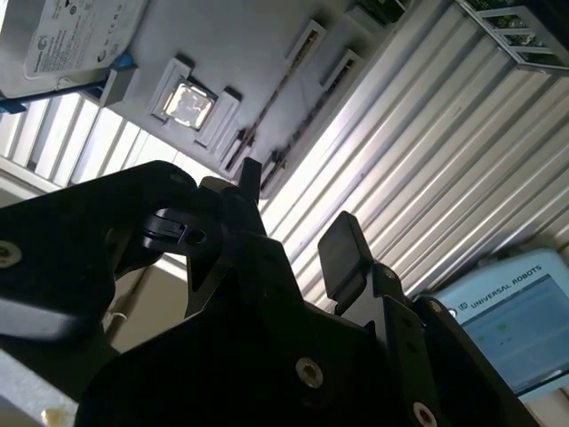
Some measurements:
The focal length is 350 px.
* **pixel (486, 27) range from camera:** 275mm
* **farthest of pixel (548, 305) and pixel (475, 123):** pixel (548, 305)
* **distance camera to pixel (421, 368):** 77mm
